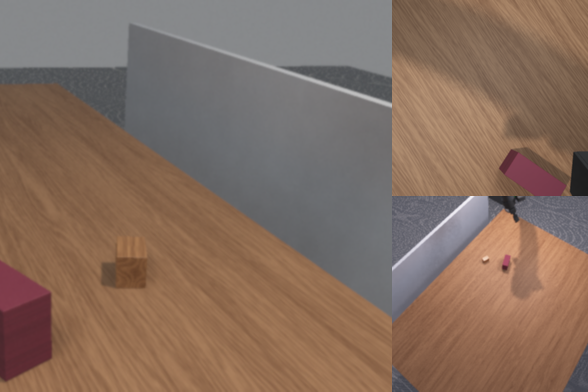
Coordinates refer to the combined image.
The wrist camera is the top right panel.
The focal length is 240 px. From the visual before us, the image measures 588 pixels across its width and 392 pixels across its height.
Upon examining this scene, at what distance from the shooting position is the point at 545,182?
1.223ft

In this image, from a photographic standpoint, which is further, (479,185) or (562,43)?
(562,43)

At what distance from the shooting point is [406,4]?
44.2 centimetres

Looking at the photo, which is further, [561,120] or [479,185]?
[561,120]

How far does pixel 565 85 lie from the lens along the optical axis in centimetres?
45.7

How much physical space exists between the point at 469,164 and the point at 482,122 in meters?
0.08

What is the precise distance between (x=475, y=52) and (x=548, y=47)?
5.42 inches

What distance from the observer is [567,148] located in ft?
1.45

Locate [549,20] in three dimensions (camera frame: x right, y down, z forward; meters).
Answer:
(0.114, -0.149, 0.470)

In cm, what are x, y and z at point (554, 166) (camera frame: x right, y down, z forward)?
(11.5, 12.1, 43.7)

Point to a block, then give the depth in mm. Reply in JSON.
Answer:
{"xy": [531, 175], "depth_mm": 372}

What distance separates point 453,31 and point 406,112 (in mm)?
168

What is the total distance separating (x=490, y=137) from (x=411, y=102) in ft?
0.49

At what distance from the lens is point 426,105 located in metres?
0.42

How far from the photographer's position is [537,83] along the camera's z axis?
1.482ft

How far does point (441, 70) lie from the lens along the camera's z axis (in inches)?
17.11

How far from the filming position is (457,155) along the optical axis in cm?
42.0
